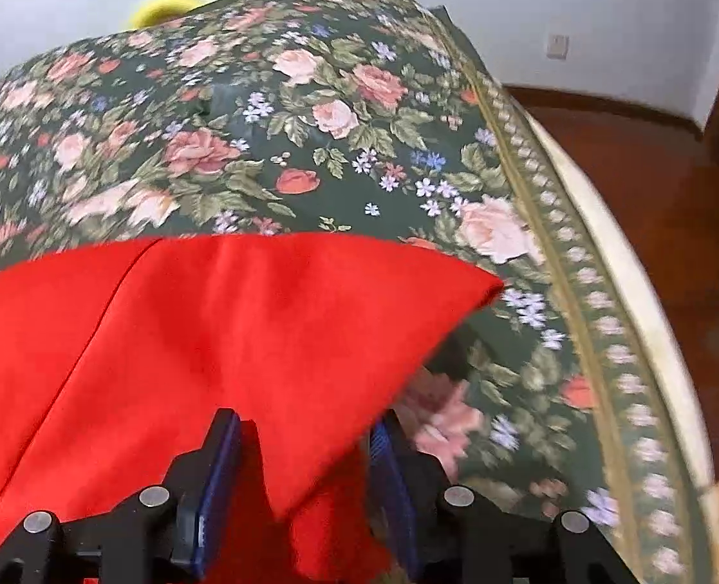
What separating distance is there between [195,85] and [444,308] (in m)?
0.33

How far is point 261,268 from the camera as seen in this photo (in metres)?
0.15

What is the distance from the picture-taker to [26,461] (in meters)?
0.10

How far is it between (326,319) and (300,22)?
0.35 metres

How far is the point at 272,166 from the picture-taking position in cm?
25.4

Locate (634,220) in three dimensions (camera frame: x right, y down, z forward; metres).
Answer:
(0.817, -0.223, 0.949)

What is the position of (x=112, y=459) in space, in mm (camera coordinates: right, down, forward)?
(-85, 58, 109)

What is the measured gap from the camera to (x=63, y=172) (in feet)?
1.03

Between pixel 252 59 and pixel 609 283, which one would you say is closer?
pixel 609 283

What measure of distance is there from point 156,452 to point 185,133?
0.23m

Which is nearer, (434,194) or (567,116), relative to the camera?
(434,194)

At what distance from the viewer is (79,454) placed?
0.11 metres

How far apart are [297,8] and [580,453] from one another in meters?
0.48

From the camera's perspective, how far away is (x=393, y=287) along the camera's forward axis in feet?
0.44

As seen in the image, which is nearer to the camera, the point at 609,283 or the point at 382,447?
the point at 382,447

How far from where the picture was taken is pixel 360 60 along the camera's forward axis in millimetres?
319

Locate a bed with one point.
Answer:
(654,349)

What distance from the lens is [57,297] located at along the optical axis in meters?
0.14
